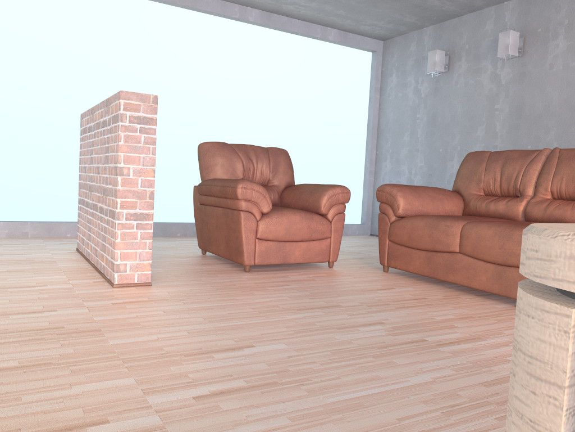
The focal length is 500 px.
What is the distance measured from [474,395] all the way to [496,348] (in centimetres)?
55

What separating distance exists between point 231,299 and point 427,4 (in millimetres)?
3872

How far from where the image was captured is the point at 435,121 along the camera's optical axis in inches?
218

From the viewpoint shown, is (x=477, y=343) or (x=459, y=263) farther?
(x=459, y=263)

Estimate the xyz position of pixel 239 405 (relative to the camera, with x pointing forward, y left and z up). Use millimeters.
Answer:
(1375, 133, -523)

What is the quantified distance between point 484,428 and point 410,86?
5.10 metres

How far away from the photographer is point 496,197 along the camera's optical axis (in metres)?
3.66

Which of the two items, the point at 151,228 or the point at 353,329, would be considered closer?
the point at 353,329

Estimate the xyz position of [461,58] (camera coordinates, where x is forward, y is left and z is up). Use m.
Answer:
(5.25, -1.83, 1.66)

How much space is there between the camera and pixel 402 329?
2.21 meters

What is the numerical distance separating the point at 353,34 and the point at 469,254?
393cm

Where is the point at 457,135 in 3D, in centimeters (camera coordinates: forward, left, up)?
(528, -180, 85)

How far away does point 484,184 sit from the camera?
12.3ft

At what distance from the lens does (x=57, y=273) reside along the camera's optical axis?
118 inches

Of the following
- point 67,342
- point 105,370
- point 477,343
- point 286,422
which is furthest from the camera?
point 477,343

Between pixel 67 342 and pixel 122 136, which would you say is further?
pixel 122 136

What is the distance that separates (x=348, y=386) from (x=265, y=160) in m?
2.75

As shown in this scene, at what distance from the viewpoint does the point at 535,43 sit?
4532mm

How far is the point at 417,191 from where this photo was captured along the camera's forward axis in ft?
12.1

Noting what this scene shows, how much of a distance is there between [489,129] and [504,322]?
9.85 ft

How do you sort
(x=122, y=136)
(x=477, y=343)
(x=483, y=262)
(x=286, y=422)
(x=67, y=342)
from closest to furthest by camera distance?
(x=286, y=422), (x=67, y=342), (x=477, y=343), (x=122, y=136), (x=483, y=262)

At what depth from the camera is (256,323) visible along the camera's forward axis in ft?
7.13

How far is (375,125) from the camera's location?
6.36 metres
